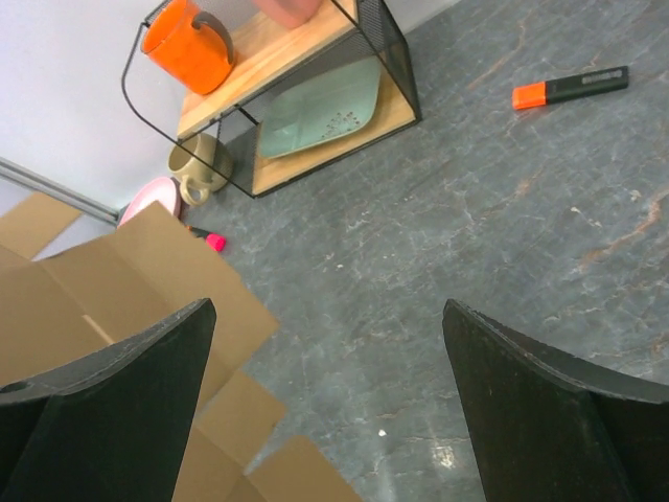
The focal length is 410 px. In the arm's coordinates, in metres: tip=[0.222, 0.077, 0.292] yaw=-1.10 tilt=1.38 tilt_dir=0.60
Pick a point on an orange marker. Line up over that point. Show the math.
Orange marker: at (604, 81)
Where the gripper would land: (512, 396)
Gap right in the image ≈ 0.148 m
Gap up in the image ≈ 0.285 m
Image right, in the arm's axes = (cos(yaw), sin(yaw)) = (cos(-1.10), sin(-1.10)) = (0.454, -0.891)
Image up, in the arm's axes = (-sin(yaw), cos(yaw)) = (0.891, 0.454)
Move = gap right * image right + gap up * image up = 0.148 * (0.454, -0.891) + 0.285 * (0.891, 0.454) = (0.321, -0.002) m
New position = tip + move = (0.222, 0.077) + (0.321, -0.002) = (0.543, 0.075) m
Length of the move = sqrt(0.321^2 + (-0.002)^2) = 0.321 m
Lined up to begin with (within 0.02 m)? 0.321 >= 0.02, so no
